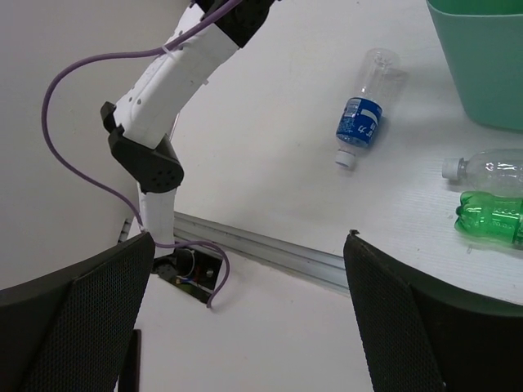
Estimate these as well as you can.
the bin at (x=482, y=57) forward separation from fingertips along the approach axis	24cm
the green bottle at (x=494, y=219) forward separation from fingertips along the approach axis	16cm
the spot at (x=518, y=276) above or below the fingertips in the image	Below
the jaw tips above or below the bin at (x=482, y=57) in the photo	Below
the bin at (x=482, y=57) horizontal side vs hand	Right
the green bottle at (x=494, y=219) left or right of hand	Right
